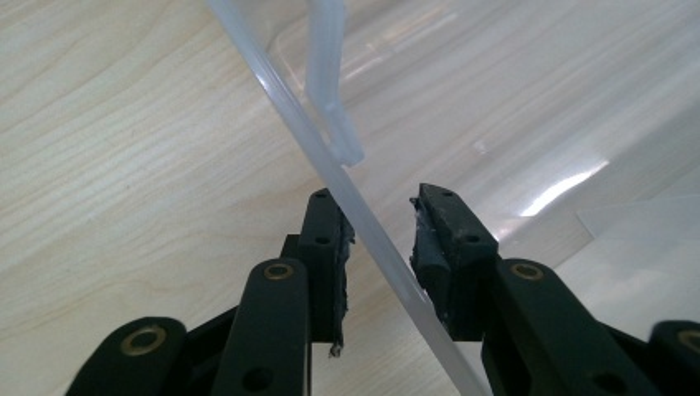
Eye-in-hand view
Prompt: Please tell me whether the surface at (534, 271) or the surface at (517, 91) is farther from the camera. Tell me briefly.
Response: The surface at (517, 91), by depth.

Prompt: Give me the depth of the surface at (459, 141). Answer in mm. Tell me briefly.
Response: 181 millimetres from the camera.

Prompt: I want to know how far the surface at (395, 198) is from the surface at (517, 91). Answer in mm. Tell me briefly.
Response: About 85 millimetres, straight-line.

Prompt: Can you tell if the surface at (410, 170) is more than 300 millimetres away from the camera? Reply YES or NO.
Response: NO

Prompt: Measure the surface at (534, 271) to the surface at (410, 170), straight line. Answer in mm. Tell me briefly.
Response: About 108 millimetres.

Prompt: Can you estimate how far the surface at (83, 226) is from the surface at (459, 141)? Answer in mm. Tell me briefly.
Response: About 189 millimetres.

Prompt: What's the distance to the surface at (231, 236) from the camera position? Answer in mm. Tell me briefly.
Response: Close to 172 millimetres.

